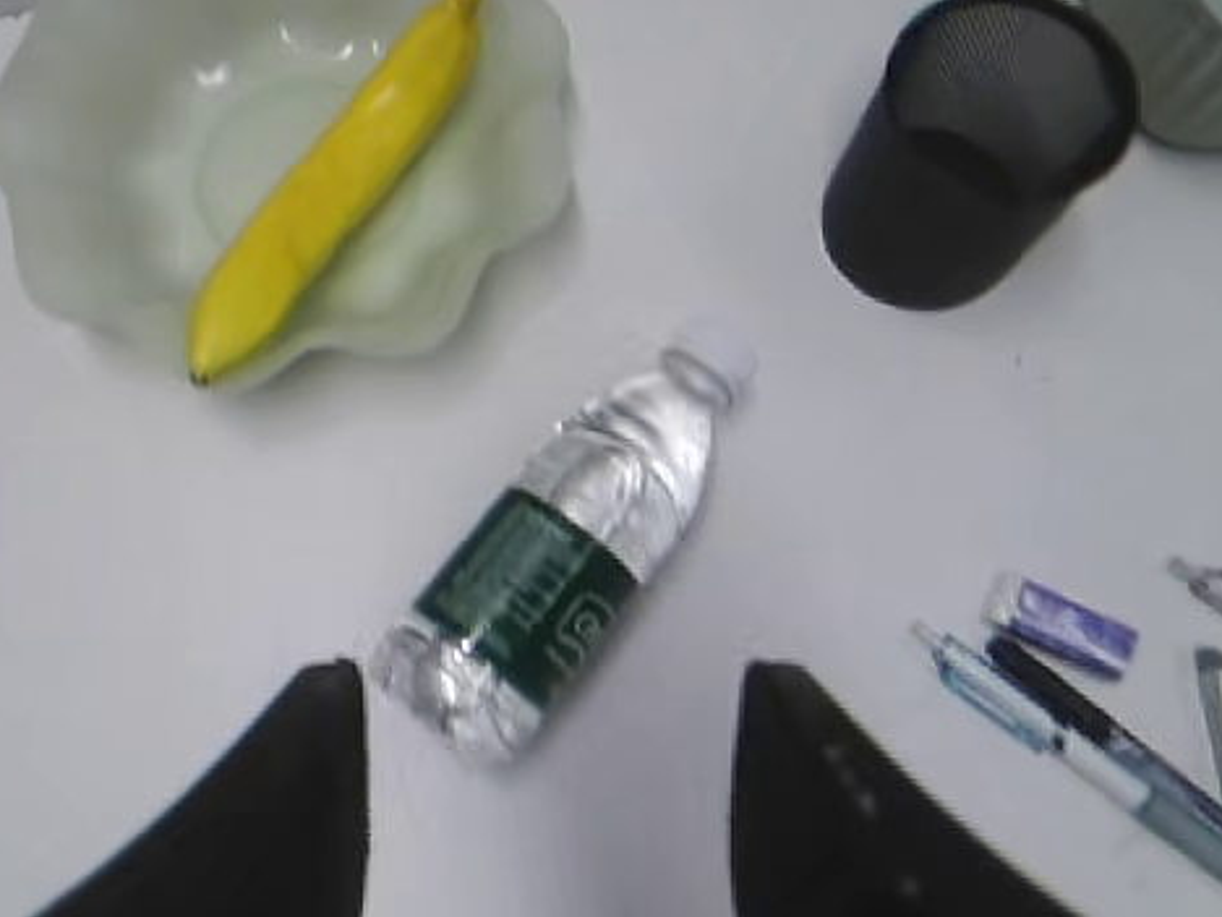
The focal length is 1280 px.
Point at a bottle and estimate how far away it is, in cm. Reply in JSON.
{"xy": [494, 641], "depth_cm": 40.9}
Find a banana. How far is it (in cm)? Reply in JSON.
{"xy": [359, 158], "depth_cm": 48.0}
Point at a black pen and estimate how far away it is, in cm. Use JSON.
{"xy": [1009, 659], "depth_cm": 45.6}
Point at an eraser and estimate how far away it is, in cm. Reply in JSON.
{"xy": [1037, 615], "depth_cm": 45.8}
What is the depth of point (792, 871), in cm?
9.7
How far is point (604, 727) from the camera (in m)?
0.459
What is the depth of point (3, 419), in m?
0.493
